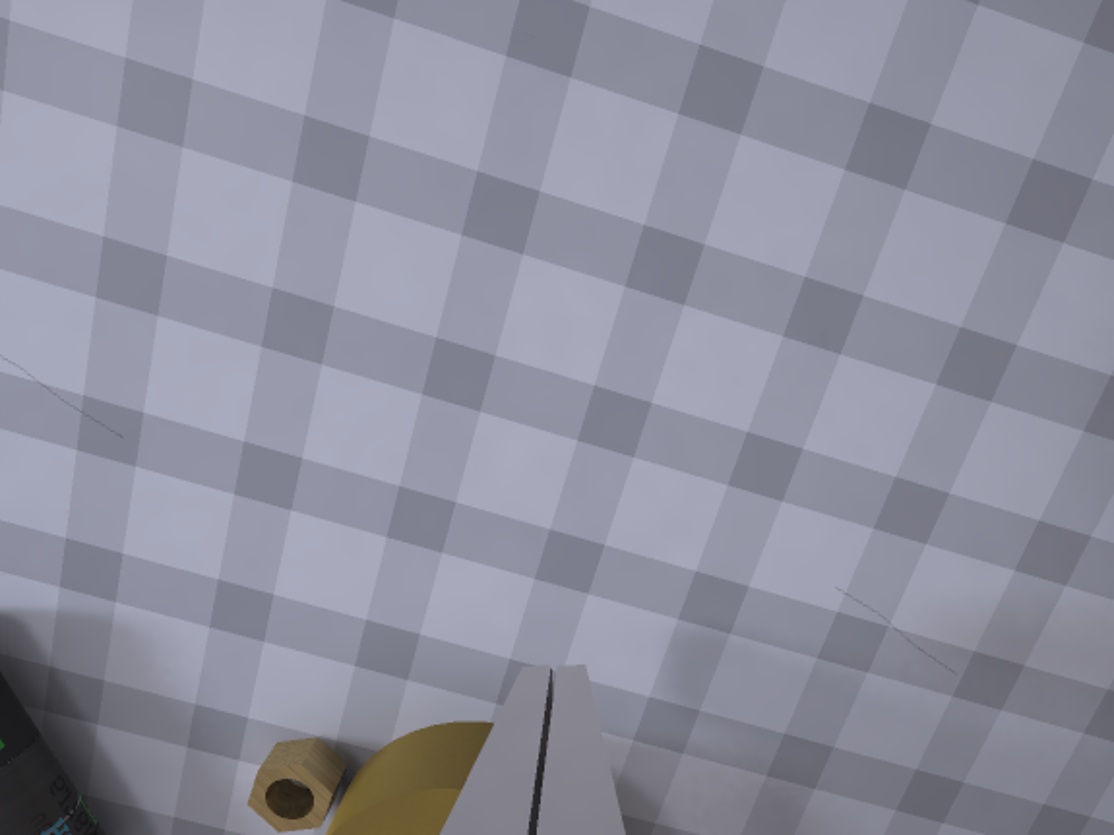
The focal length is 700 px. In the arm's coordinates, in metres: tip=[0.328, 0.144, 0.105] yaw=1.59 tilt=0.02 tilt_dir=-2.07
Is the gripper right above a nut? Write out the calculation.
Nut: pixel (289, 797)
Spot straight below the gripper: (569, 609)
Gap right in the picture ~ -0.063 m
Gap up in the picture ~ -0.043 m
Picture right, in the arm's axes = (cos(yaw), sin(yaw)) = (cos(1.59), sin(1.59)) = (-0.019, 1.000)
Picture up, in the arm's axes = (-sin(yaw), cos(yaw)) = (-1.000, -0.019)
Move = gap right * picture right + gap up * picture up = -0.063 * (-0.019, 1.000) + (-0.043) * (-1.000, -0.019) = (0.044, -0.062) m
Target = tip + move = (0.328, 0.144) + (0.044, -0.062) = (0.372, 0.082) m
Distance to move = sqrt(0.044**2 + (-0.062)**2) = 0.076 m
Lined up (within 0.02 m)? 0.076 >= 0.02, so no
